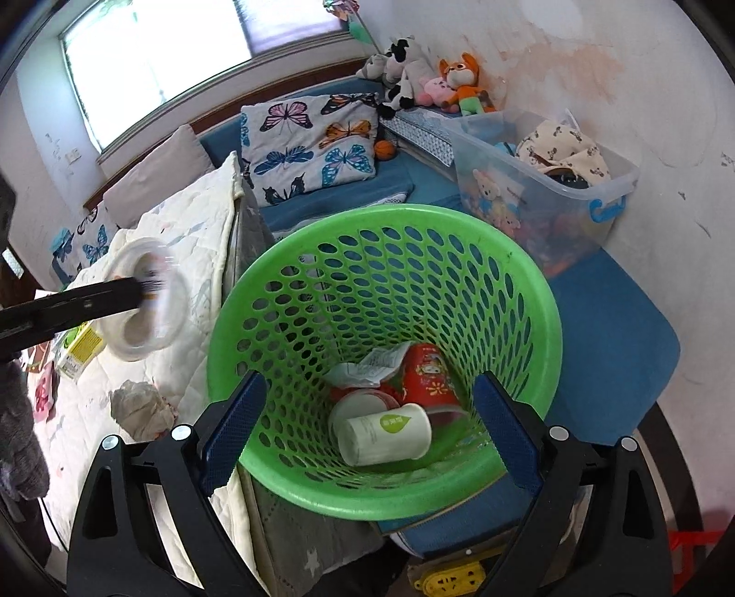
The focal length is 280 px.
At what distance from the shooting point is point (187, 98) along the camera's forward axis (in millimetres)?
1225

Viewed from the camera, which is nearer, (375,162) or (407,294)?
(407,294)

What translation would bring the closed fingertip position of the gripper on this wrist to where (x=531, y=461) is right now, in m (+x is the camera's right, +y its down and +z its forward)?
(0.045, 0.011, -0.068)

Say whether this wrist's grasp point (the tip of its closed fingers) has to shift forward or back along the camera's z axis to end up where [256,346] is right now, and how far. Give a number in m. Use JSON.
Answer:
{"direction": "forward", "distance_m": 0.118}

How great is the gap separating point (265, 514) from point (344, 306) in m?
0.254

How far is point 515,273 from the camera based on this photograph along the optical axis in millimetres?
209

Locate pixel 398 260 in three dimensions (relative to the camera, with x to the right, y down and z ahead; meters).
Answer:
(0.032, -0.040, 0.313)

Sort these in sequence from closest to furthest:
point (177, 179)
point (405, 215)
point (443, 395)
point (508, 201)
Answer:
1. point (405, 215)
2. point (443, 395)
3. point (508, 201)
4. point (177, 179)

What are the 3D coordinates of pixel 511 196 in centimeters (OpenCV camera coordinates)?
(29.8, -21.0, 51.6)

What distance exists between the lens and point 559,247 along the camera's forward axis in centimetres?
48.3

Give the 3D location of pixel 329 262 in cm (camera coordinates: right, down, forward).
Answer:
(-4.5, -3.7, 31.3)

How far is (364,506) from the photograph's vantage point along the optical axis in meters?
0.116

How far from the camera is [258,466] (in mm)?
138

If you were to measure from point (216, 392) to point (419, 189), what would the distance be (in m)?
0.849

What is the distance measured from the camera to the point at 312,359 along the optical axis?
34.4cm

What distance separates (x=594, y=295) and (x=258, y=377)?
2.186 feet

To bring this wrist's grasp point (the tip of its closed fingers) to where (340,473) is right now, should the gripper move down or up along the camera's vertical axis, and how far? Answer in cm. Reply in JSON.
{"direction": "down", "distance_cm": 11.6}

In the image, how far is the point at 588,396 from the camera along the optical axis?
0.371m

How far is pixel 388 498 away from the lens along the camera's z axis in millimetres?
119

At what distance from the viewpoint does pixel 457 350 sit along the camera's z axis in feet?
1.186

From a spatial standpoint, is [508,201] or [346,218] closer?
[346,218]

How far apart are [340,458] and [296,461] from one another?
0.373 feet

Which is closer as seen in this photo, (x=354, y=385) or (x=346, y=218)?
(x=346, y=218)

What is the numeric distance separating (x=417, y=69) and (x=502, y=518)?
1.335 m

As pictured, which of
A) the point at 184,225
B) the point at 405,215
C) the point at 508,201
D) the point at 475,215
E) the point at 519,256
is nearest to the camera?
the point at 519,256

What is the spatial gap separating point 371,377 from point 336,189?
2.705 feet

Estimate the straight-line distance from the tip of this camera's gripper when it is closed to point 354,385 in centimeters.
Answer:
20.8
